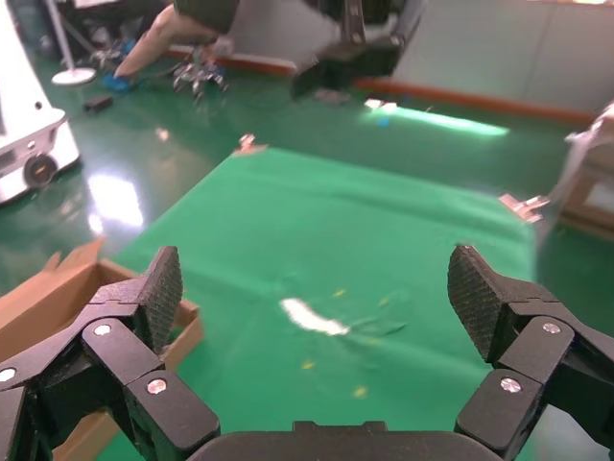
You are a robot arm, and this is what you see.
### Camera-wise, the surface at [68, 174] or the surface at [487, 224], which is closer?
surface at [487, 224]

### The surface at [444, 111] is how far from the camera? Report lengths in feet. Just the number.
9.2

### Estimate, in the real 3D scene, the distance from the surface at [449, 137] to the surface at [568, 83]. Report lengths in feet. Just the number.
2.6

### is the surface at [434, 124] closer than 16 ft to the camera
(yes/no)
Yes.

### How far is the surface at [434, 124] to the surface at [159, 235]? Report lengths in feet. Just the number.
7.8

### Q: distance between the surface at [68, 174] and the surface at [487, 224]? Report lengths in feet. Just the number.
7.4

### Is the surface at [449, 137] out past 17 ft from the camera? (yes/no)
No.

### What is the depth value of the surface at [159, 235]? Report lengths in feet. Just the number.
2.1

